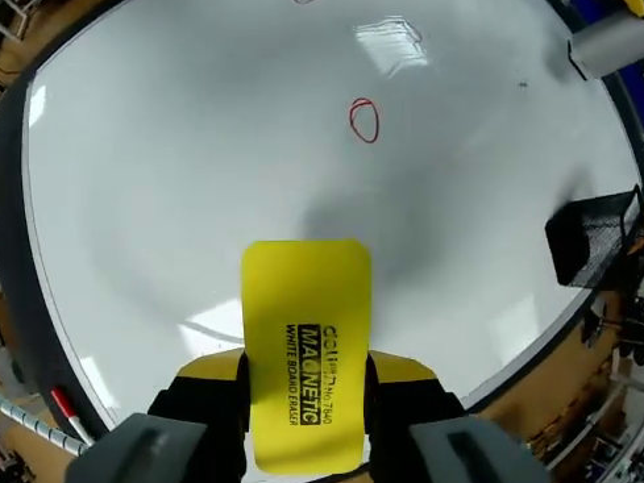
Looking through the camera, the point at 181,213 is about 7.3 inches away.
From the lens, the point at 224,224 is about 7.4 inches away.
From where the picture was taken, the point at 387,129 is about 7.8 inches away.
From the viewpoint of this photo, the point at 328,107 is 7.7 inches away.
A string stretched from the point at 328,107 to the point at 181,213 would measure 5.4 inches.
